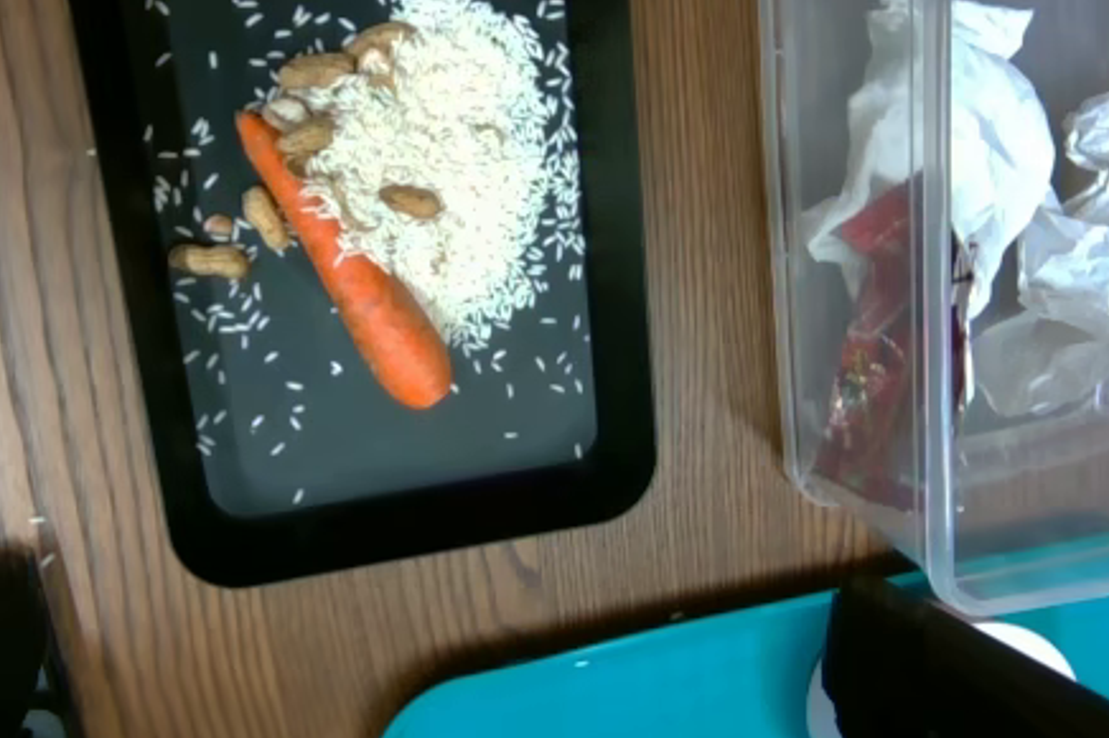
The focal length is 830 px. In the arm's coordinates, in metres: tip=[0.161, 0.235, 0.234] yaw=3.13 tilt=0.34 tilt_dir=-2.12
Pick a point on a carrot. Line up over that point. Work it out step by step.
Carrot: pixel (398, 342)
Spot straight below the gripper: (325, 303)
Gap right in the picture: about 0.025 m
Gap up in the picture: about -0.013 m
Picture right, in the arm's axes = (cos(yaw), sin(yaw)) = (cos(3.13), sin(3.13)) = (-1.000, 0.012)
Picture up, in the arm's axes = (-sin(yaw), cos(yaw)) = (-0.012, -1.000)
Move = gap right * picture right + gap up * picture up = 0.025 * (-1.000, 0.012) + (-0.013) * (-0.012, -1.000) = (-0.025, 0.013) m
Target = tip + move = (0.161, 0.235) + (-0.025, 0.013) = (0.136, 0.248) m
Distance to move = sqrt((-0.025)^2 + 0.013^2) = 0.028 m
Lined up to begin with (within 0.02 m)? 0.028 >= 0.02, so no
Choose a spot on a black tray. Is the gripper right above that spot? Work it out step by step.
Black tray: pixel (392, 482)
Spot straight below the gripper: (325, 303)
Gap right in the picture: about 0.027 m
Gap up in the picture: about -0.077 m
Picture right, in the arm's axes = (cos(yaw), sin(yaw)) = (cos(3.13), sin(3.13)) = (-1.000, 0.012)
Picture up, in the arm's axes = (-sin(yaw), cos(yaw)) = (-0.012, -1.000)
Move = gap right * picture right + gap up * picture up = 0.027 * (-1.000, 0.012) + (-0.077) * (-0.012, -1.000) = (-0.026, 0.077) m
Target = tip + move = (0.161, 0.235) + (-0.026, 0.077) = (0.135, 0.312) m
Distance to move = sqrt((-0.026)^2 + 0.077^2) = 0.081 m
Lined up (within 0.02 m)? 0.081 >= 0.02, so no
